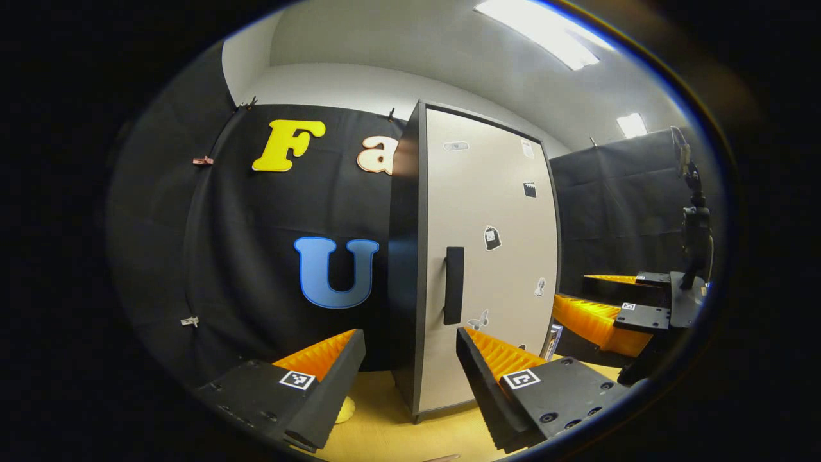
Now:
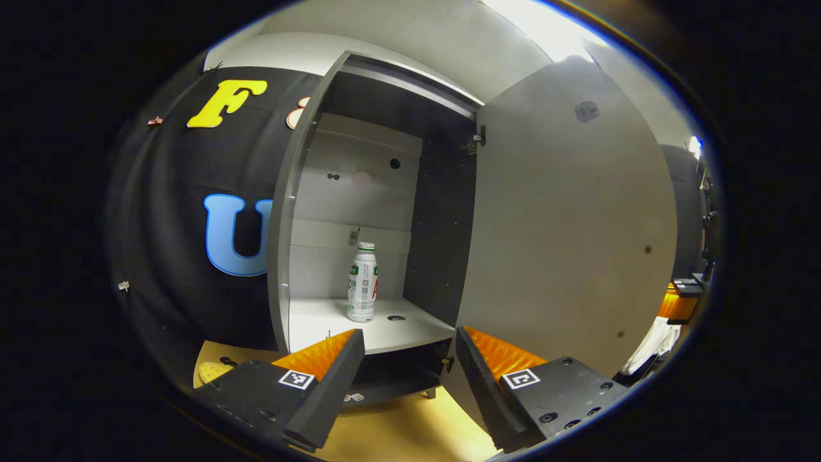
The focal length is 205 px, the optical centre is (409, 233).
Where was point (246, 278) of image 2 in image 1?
[342, 310]
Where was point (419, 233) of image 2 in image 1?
hidden
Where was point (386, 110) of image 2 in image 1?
hidden
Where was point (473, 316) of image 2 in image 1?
[555, 319]
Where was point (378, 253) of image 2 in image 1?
hidden
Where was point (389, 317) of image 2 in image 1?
hidden
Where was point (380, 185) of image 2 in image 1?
hidden
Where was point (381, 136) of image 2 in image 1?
hidden
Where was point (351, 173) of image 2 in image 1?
hidden
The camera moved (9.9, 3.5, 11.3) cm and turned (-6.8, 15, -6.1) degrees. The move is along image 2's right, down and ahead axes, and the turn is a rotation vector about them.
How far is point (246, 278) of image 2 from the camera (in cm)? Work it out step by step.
Same point in image 1: (342, 310)
Lens distortion: too large to triangulate
Depth by eye ≈ 52.6 cm
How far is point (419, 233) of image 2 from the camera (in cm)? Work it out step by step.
Same point in image 1: hidden, so can't triangulate
Depth by eye ≈ 60.3 cm
